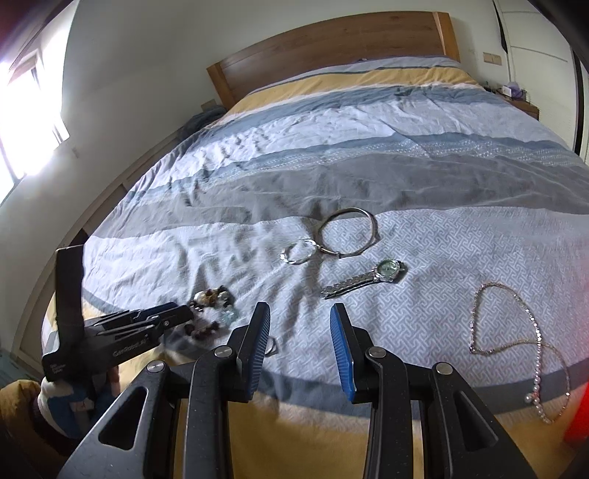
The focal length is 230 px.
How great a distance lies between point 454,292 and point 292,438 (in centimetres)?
17.0

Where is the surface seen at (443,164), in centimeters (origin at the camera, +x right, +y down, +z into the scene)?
(21.0, -12.5, 26.5)

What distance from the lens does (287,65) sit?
3.974ft

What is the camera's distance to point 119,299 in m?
0.301

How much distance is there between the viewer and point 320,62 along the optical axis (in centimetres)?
115.0

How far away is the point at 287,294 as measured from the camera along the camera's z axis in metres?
0.214

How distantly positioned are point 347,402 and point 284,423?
5.0 centimetres

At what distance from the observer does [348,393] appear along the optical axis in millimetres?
68

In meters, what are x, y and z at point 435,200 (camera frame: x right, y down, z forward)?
(0.158, -0.059, 0.226)

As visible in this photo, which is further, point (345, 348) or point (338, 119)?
point (338, 119)

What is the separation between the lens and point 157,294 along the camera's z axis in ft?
0.886

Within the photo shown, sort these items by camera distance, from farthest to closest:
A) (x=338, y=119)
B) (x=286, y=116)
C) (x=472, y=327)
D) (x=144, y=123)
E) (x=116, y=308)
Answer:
(x=144, y=123)
(x=286, y=116)
(x=338, y=119)
(x=116, y=308)
(x=472, y=327)

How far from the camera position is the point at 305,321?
0.189m

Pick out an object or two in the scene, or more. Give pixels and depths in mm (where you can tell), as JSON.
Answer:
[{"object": "silver watch", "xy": [364, 279], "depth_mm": 196}, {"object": "large bangle", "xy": [348, 232]}, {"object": "wooden headboard", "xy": [331, 41]}, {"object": "thin chain necklace", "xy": [515, 339]}, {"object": "bright window", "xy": [26, 111]}, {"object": "twisted bangle", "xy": [299, 251]}]

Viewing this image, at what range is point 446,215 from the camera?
0.670 feet

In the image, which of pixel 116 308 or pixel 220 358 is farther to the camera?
pixel 116 308

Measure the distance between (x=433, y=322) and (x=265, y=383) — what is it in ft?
0.462

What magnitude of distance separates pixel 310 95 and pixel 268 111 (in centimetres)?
21.9
